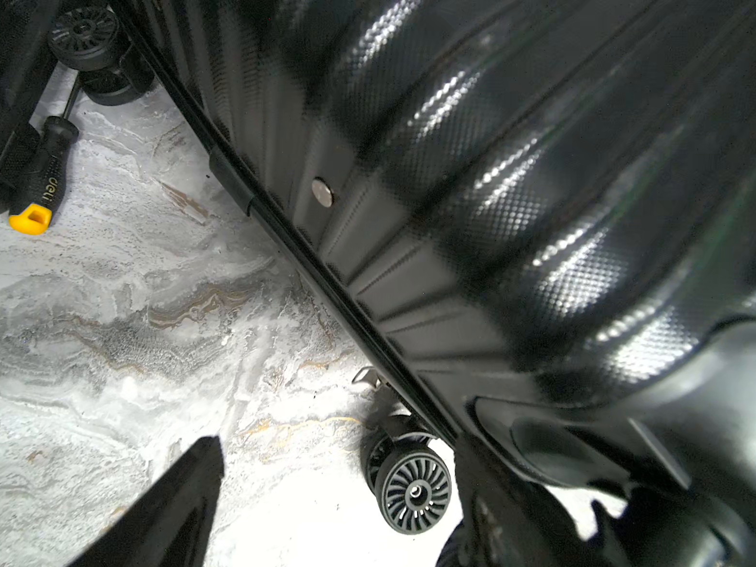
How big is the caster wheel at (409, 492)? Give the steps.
True size ≈ 5.3 cm
Opposite edges: (387, 521), (437, 456)
Size in pixels = sqrt((437 - 387)^2 + (521 - 456)^2) = 82 px
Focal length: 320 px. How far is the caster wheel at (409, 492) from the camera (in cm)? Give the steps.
Depth = focal length * true size / size in pixels = 320 * 5.3 / 82 = 20.7 cm
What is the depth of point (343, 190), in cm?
10.4
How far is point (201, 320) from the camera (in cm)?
25.2
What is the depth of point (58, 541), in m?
0.211
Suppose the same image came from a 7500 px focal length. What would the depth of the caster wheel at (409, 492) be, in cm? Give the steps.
Depth = focal length * true size / size in pixels = 7500 * 5.3 / 82 = 484.8 cm
